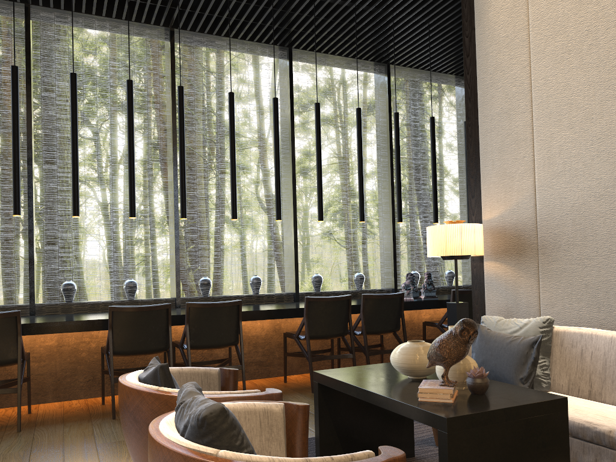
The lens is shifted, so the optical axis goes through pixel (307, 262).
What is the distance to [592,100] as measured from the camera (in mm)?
2987

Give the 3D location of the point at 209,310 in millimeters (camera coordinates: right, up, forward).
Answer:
(-793, -381, 4265)

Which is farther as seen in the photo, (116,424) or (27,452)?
(116,424)

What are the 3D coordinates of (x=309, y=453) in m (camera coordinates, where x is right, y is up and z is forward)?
(0.01, -1.08, 3.01)

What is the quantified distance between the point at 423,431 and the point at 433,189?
11.7 feet

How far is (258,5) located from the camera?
582cm

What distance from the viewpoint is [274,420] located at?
6.12 feet

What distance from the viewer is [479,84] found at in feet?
12.4

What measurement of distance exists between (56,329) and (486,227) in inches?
133

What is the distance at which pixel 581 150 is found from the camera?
3057mm

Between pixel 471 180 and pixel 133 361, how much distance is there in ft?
10.7

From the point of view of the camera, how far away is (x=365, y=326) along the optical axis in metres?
4.89

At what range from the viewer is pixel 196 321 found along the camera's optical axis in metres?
4.26

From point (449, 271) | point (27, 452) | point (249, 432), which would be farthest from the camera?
point (449, 271)

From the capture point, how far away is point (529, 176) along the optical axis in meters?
3.40

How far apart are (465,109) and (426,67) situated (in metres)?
4.15

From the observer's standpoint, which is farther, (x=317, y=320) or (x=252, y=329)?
(x=252, y=329)

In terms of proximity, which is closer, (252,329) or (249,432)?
(249,432)

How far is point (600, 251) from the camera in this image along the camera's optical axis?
9.72 feet

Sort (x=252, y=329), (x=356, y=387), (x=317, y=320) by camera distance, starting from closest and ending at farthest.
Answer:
(x=356, y=387)
(x=317, y=320)
(x=252, y=329)

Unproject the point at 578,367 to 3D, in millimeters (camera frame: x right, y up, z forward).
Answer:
(1395, -543, 2748)

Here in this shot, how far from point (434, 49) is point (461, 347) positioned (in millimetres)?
5987

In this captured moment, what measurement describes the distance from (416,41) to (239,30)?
225 cm
